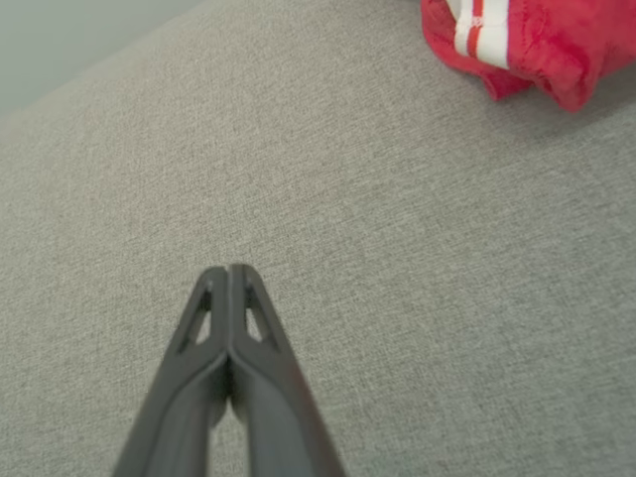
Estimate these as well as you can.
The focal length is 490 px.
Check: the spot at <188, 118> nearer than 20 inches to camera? Yes.
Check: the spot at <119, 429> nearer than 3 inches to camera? No.
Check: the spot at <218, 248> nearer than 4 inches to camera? No.
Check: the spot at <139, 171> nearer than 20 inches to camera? Yes.
